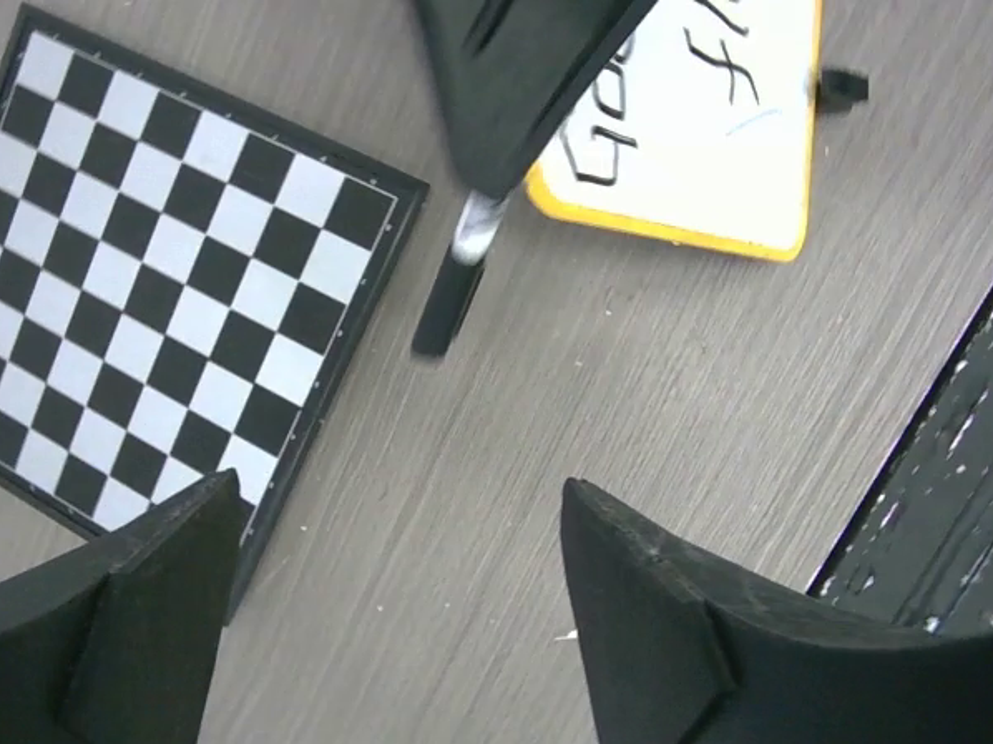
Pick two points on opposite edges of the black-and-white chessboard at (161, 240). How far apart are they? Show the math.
Actual span ≈ 31.2 cm
Edge pixels: (42, 508), (226, 96)
Apparent span = √((226 − 42)² + (508 − 96)²) = 451 px
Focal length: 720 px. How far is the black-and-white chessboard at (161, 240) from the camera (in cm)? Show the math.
Distance = focal length × actual span ÷ apparent span = 720 × 31.2 ÷ 451 = 49.8 cm
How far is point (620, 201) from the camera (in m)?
0.282
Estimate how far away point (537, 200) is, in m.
0.258
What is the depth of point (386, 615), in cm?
47.4
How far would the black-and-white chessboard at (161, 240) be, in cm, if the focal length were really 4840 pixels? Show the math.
Distance = focal length × actual span ÷ apparent span = 4840 × 31.2 ÷ 451 = 334.8 cm
